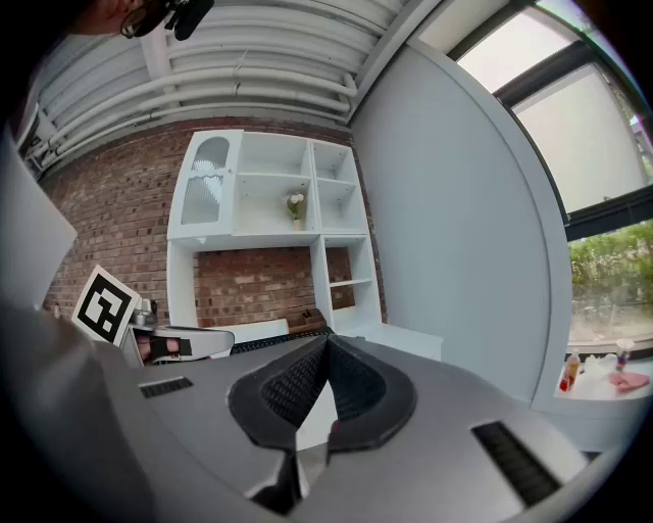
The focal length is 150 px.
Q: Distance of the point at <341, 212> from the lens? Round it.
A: The point at <341, 212> sits about 109 cm away.
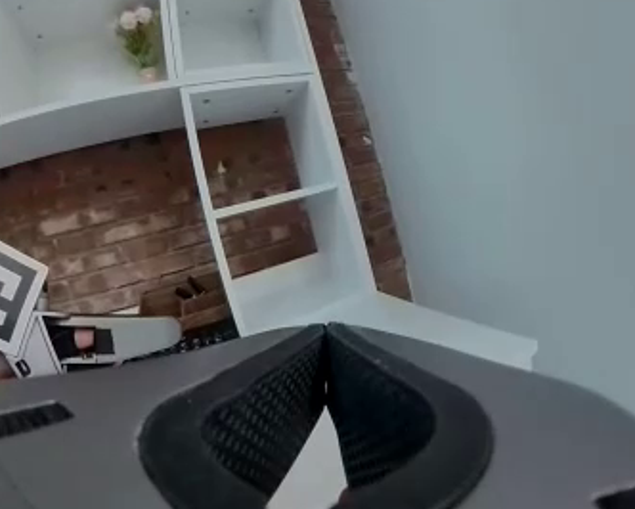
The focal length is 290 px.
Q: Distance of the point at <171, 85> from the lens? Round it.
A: The point at <171, 85> sits about 44 cm away.
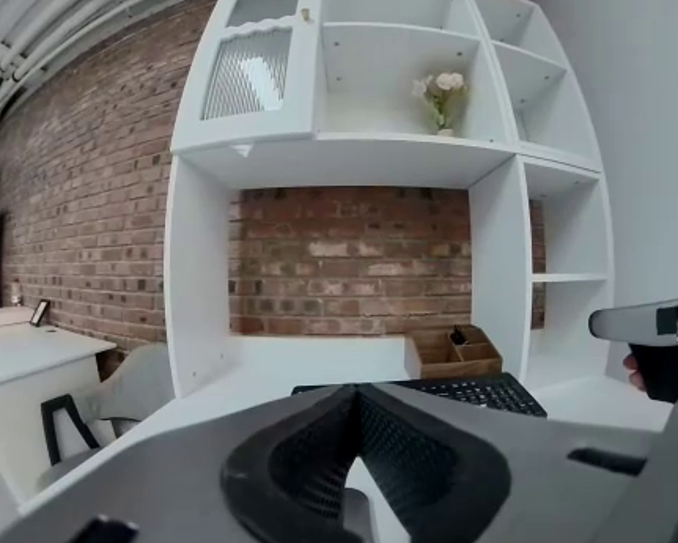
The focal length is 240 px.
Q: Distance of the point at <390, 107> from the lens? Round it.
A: The point at <390, 107> sits about 62 cm away.
